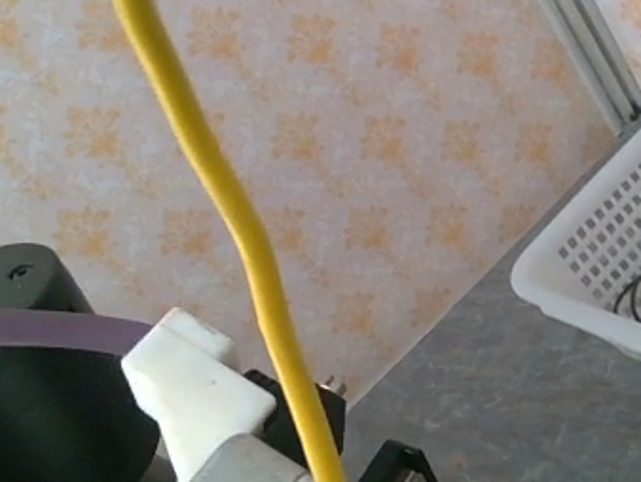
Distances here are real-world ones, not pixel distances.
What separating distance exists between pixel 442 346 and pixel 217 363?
0.554 meters

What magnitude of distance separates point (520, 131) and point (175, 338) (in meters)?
0.718

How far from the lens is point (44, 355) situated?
170 millimetres

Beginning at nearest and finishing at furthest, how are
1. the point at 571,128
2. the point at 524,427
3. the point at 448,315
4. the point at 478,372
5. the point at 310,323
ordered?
the point at 524,427
the point at 478,372
the point at 448,315
the point at 310,323
the point at 571,128

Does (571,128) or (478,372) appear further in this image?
(571,128)

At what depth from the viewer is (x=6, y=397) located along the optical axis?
6.54 inches

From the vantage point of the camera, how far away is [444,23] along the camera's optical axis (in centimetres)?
77.7

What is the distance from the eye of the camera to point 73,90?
67.8 centimetres

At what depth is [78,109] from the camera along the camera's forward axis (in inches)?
26.85

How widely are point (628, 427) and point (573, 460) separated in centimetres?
4.3

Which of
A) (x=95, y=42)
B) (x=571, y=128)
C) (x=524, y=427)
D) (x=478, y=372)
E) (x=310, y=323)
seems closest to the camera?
(x=524, y=427)

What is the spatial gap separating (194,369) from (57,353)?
0.102 feet

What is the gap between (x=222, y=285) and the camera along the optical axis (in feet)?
2.465

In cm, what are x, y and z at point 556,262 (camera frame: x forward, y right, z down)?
(52.1, 17.0, 1.6)

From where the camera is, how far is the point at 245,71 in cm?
72.2

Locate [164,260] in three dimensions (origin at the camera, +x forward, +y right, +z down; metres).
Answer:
(0.729, -0.149, 0.020)

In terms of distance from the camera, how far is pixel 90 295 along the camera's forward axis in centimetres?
71.3

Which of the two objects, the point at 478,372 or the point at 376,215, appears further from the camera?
the point at 376,215

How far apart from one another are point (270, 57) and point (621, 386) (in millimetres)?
440

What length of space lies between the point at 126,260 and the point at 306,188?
188 mm

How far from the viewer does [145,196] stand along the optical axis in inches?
28.09

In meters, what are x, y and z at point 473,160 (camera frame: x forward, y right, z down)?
(0.815, 0.170, -0.089)

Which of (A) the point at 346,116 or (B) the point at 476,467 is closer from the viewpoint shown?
(B) the point at 476,467
